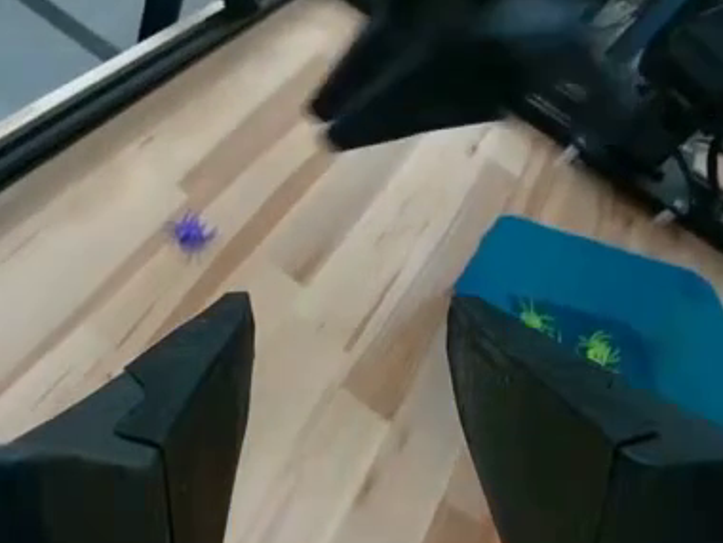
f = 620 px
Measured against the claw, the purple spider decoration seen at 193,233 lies left.
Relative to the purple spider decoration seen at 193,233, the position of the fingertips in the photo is lower.
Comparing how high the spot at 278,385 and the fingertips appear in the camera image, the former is lower.
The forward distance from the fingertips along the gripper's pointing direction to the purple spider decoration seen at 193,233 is 28.2 centimeters.
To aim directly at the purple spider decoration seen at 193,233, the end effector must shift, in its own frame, down.
